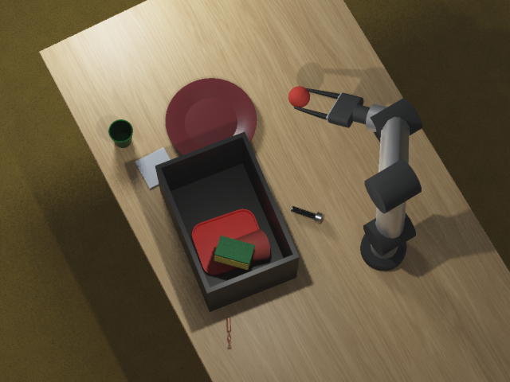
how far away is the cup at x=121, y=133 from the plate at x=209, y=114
Approx. 0.26 metres.
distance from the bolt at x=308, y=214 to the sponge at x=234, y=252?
Approx. 0.29 metres.
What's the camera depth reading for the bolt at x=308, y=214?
Approx. 3.72 metres.
